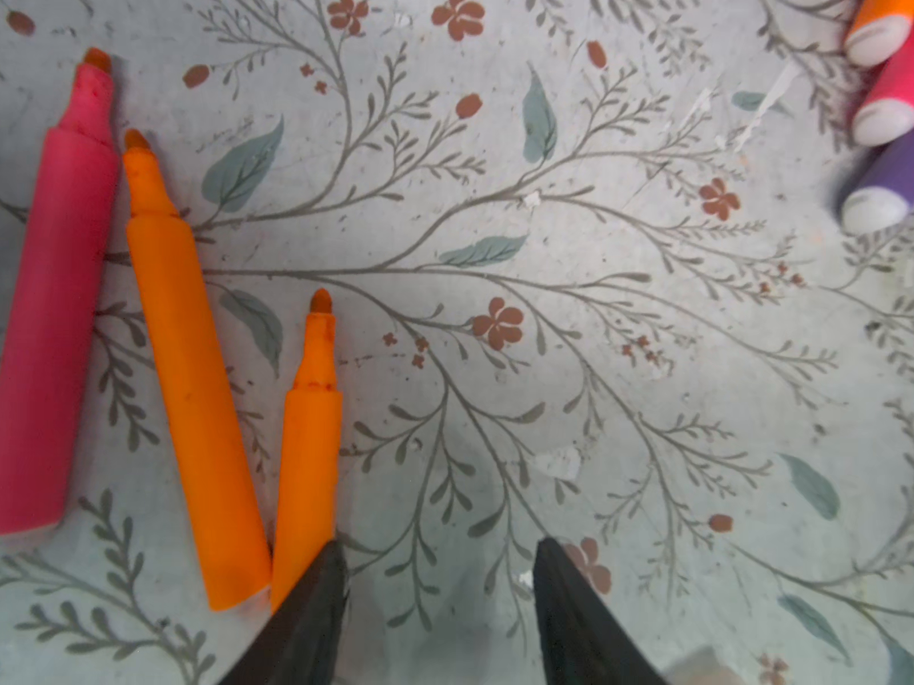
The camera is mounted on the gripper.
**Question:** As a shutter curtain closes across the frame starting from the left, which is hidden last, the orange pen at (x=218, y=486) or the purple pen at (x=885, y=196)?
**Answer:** The purple pen.

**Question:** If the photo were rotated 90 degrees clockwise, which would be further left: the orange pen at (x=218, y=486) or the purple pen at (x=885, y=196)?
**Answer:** The orange pen.

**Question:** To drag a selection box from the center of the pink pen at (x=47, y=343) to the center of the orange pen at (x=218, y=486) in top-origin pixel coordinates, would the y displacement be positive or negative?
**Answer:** Positive.

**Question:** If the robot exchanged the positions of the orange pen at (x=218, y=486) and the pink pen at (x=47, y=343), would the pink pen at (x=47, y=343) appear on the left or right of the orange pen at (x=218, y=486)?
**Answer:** Right.

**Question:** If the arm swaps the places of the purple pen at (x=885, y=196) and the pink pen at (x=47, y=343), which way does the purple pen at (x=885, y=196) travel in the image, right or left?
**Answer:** Left.

